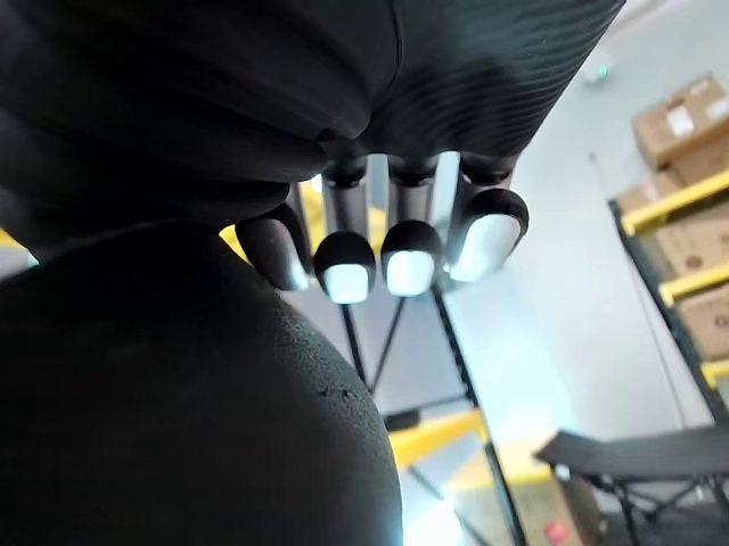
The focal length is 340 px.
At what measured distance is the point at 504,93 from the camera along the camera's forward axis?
74 millimetres

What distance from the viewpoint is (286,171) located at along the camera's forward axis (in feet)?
0.248

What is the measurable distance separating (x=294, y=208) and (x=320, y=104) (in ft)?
0.156

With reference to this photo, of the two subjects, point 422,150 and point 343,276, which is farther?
point 343,276

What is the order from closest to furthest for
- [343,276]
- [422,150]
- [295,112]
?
[295,112] < [422,150] < [343,276]

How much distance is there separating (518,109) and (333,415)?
0.078m

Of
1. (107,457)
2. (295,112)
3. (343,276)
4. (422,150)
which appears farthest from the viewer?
(343,276)

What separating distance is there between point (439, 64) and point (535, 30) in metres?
0.017

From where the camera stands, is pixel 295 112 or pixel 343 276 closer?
pixel 295 112

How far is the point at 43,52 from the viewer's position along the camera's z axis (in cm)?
3.8

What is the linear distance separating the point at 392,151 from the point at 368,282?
55 mm

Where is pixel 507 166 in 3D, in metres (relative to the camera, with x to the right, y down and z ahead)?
(0.045, -0.036, 0.102)

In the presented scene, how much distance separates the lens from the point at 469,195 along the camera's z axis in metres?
0.113

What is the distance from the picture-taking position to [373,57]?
0.061 metres

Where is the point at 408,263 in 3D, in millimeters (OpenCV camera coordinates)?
(20, -9, 128)

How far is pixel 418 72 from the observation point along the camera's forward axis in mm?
70

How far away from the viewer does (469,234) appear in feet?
0.385

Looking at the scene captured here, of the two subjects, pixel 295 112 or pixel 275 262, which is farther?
pixel 275 262

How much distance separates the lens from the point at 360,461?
0.214ft

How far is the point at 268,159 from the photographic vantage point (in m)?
0.068

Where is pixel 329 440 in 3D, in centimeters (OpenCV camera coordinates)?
(-0.4, 2.7, 5.9)

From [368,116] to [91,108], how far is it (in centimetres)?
5.2
